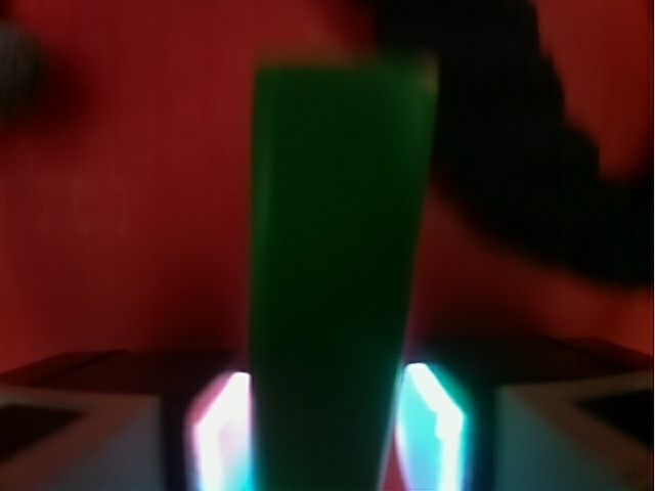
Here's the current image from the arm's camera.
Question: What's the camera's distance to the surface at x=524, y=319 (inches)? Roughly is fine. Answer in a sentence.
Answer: Its depth is about 3 inches.

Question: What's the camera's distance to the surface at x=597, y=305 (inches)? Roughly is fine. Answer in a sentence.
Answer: Its depth is about 3 inches.

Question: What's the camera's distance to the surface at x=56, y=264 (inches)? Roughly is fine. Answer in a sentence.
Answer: Its depth is about 3 inches.

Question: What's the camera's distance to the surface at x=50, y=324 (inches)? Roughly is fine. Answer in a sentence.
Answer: Its depth is about 3 inches.

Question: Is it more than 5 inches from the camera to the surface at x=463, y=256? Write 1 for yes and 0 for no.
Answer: 0

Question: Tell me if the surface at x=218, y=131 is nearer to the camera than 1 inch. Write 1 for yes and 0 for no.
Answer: 0

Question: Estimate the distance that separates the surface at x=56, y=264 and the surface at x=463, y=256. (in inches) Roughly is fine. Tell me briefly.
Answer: Best guess: 3 inches.

